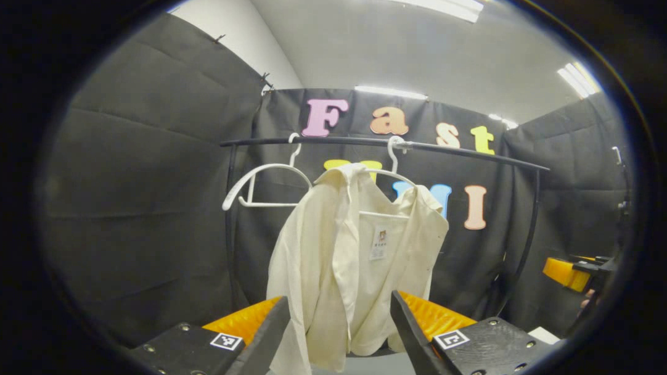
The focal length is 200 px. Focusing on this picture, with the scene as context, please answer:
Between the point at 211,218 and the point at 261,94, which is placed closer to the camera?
the point at 211,218

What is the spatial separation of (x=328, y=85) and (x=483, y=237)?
9.306 ft

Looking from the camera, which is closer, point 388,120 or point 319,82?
point 388,120

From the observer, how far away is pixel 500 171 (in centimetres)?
94.8

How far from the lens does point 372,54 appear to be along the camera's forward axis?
6.017 feet

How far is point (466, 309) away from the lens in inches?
31.91

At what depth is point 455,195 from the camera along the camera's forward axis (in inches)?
37.08

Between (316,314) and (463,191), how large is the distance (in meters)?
1.03

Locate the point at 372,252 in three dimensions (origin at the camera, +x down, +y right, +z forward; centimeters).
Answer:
(16.8, 8.8, 41.9)

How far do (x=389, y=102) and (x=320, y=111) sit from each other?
455 mm

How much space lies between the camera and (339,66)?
215.9cm

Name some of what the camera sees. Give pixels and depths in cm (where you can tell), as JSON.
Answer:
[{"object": "black curved metal clothes rail", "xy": [375, 142], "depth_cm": 45.4}, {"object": "white plastic hanger", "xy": [393, 173]}]

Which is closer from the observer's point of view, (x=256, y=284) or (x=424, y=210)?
(x=424, y=210)

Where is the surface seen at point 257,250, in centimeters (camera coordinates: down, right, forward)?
(37.7, -40.7, 94.7)

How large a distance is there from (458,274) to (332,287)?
0.98 metres

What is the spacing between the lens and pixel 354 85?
2482 mm

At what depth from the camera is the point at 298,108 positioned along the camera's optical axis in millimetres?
1219

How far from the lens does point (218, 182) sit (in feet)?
3.18
